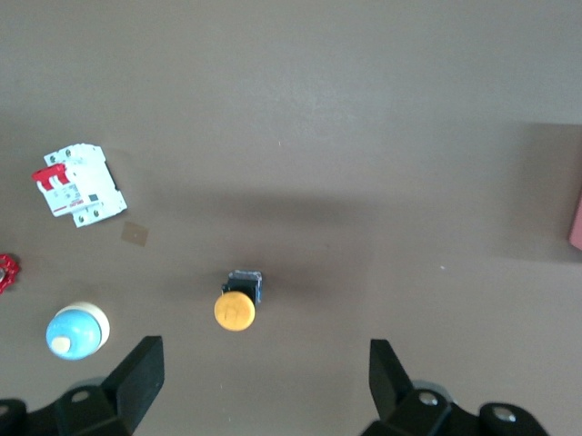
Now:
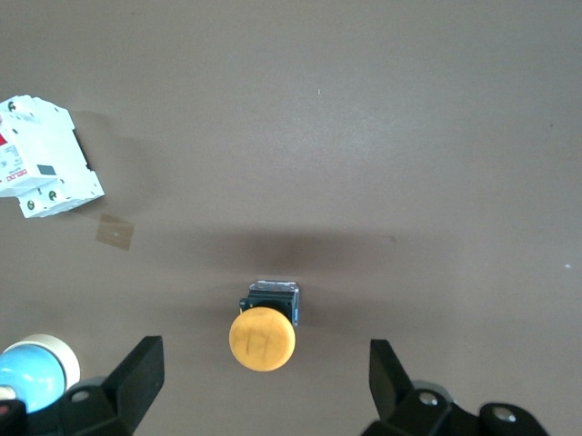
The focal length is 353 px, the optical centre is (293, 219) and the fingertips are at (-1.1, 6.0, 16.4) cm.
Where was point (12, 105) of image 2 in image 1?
[68, 152]
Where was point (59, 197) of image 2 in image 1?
[100, 214]
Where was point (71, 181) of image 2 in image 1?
[107, 202]
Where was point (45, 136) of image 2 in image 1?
[90, 172]
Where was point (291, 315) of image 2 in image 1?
[255, 296]
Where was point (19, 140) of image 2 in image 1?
[77, 180]
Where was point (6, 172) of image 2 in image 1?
[70, 201]
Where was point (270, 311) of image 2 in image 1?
[240, 294]
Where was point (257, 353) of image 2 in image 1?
[231, 319]
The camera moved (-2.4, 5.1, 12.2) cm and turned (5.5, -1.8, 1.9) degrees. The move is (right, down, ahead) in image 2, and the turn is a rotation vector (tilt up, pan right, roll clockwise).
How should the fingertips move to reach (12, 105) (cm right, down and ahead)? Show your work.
Same point in image 1: (68, 152)
Lens distortion: small
With the camera's turn undone = (68, 152) rotated by (-5.5, 1.8, -1.9) degrees = (84, 195)
Disparity in y = 195 - 105 = 90 px
Pixels from centre = 195 - 219 = -24 px
Depth = (focal length * move down - pixels from centre * move ahead) / disparity = (353 * 5.1 - (-24) * 12.2) / 90 = (1800.3 - (-292.8)) / 90 = 2093.1 / 90 = 23.3 cm
Right of the camera ≈ -18.8 cm
Down from the camera ≈ -7.6 cm
Offset = (right, down, depth) - fingertips = (-18.8, -7.6, 23.3) - (-1.1, 6.0, 16.4) = (-17.7, -13.6, 6.9) cm
Is that point where the fingertips would close? no
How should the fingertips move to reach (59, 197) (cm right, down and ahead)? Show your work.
Same point in image 1: (100, 214)
Lens distortion: small
With the camera's turn undone = (100, 214) rotated by (-5.5, 1.8, -1.9) degrees = (114, 254)
Disparity in y = 254 - 197 = 57 px
Pixels from centre = 254 - 219 = 35 px
Depth = (focal length * move down - pixels from centre * move ahead) / disparity = (353 * 5.1 - 35 * 12.2) / 57 = (1800.3 - 427) / 57 = 1373.3 / 57 = 24.1 cm
Right of the camera ≈ -16.2 cm
Down from the camera ≈ -1.5 cm
Offset = (right, down, depth) - fingertips = (-16.2, -1.5, 24.1) - (-1.1, 6.0, 16.4) = (-15.1, -7.5, 7.7) cm
Is that point where the fingertips would close? no
